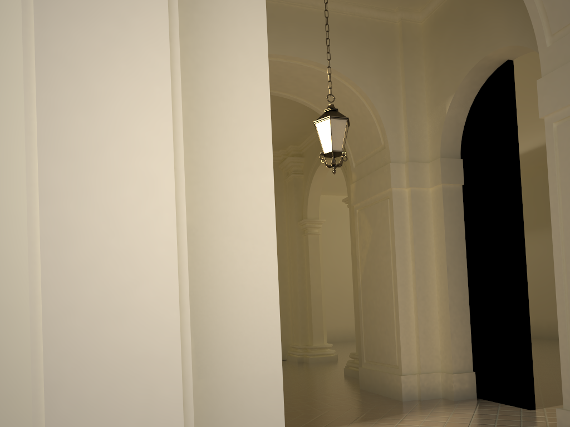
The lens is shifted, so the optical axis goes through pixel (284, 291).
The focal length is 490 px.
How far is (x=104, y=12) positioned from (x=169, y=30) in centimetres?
28

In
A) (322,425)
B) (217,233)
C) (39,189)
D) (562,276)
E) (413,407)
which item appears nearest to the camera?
(39,189)

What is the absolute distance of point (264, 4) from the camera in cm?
279

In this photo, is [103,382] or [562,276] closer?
[103,382]

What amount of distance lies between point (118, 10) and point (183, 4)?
618mm

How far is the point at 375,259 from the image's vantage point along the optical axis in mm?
8831

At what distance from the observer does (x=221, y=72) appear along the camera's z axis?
8.82 feet

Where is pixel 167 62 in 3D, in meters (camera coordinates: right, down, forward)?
(-0.53, -1.03, 2.20)

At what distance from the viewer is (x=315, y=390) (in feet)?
31.2

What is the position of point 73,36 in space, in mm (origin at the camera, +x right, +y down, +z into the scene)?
(-899, -1081, 2070)

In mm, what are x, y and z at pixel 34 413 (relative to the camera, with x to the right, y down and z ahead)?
(-1018, 500, 1984)

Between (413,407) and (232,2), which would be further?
(413,407)

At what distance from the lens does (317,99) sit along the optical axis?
8973 mm

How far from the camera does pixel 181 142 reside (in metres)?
2.23

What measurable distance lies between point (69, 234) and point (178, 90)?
0.83 metres

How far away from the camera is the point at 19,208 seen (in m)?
3.59

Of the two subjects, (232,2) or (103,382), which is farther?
(232,2)

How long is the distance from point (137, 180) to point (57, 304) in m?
0.62

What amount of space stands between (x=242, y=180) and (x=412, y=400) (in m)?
6.37

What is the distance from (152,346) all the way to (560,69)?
519 cm

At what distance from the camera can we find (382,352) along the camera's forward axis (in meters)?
8.69

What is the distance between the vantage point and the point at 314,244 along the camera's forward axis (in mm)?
14657

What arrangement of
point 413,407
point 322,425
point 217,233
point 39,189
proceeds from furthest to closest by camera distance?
1. point 413,407
2. point 322,425
3. point 217,233
4. point 39,189
